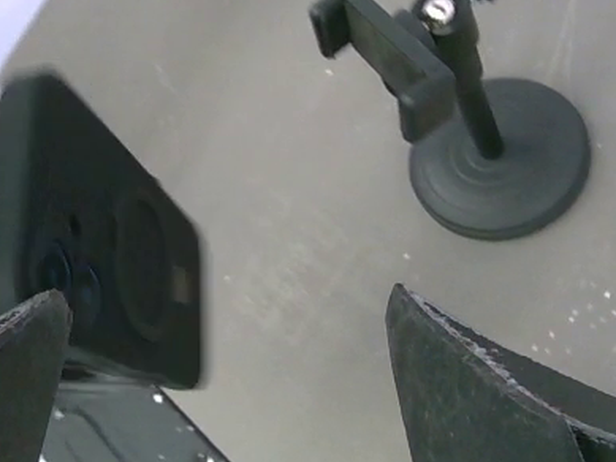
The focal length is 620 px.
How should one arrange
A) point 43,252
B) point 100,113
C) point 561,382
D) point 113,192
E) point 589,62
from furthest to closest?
point 100,113 > point 589,62 > point 113,192 > point 43,252 > point 561,382

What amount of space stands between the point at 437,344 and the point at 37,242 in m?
0.093

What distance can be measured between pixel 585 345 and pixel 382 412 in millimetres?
128

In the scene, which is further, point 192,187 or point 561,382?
point 192,187

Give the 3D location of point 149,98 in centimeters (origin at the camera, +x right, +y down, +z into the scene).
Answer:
(-15.2, -12.7, 58.3)

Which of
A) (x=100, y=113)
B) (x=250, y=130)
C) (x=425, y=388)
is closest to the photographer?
(x=425, y=388)

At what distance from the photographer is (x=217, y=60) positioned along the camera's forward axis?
560 mm

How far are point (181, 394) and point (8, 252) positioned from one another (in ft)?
1.193

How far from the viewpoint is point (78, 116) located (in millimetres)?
161

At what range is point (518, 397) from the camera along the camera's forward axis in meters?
0.089

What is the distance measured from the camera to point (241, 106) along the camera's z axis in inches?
21.00

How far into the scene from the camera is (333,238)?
462mm

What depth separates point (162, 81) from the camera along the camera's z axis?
0.583 meters

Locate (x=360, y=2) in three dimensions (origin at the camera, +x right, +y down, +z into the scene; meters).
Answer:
(0.022, -0.100, 0.272)

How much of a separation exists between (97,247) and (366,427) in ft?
0.951

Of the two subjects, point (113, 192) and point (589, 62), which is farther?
point (589, 62)

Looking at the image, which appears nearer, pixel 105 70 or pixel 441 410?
pixel 441 410

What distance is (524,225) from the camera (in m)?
0.400

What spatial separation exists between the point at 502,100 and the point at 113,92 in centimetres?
37.7

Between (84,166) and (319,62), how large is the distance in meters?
0.376

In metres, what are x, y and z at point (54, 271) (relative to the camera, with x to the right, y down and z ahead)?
(-0.063, 0.010, 0.149)

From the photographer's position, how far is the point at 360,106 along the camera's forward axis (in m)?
0.485

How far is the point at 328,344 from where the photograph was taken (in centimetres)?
44.0
